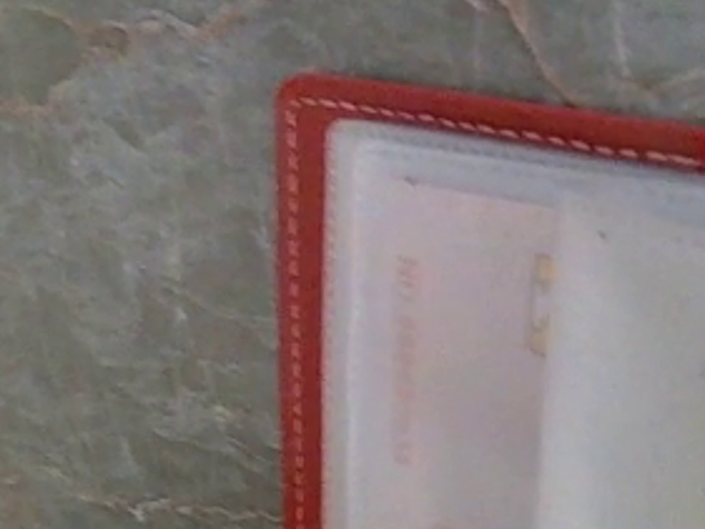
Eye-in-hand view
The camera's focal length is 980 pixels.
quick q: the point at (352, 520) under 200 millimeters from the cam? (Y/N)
Y
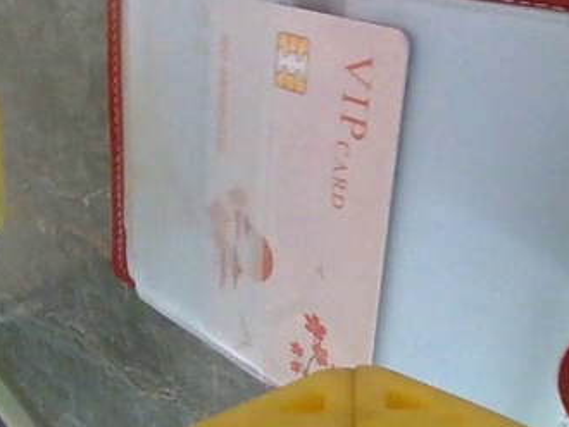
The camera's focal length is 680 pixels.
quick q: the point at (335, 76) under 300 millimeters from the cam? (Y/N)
Y
